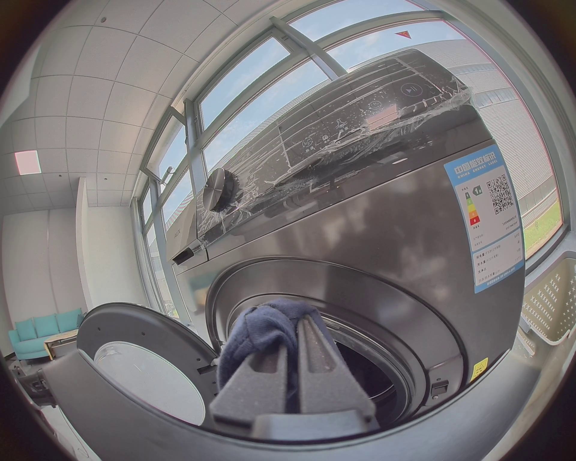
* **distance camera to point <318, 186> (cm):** 13.1
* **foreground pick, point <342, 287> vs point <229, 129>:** point <342, 287>
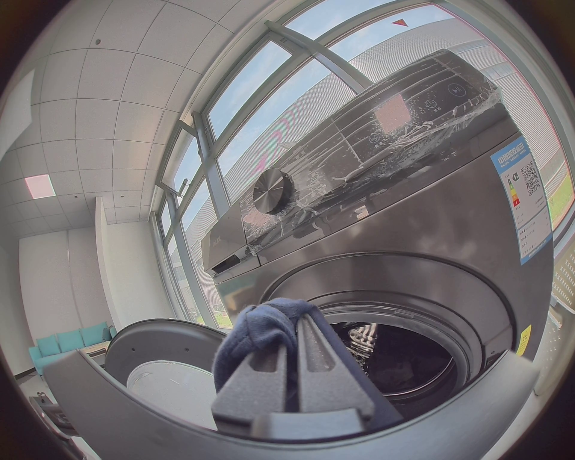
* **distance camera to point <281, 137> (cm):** 106.4
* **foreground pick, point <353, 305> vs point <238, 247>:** point <353, 305>
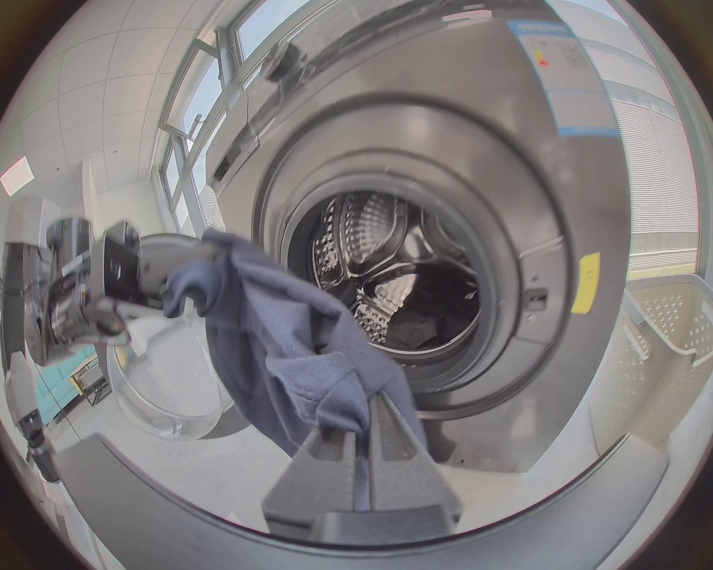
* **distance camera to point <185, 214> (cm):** 217.0
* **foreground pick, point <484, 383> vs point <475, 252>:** point <475, 252>
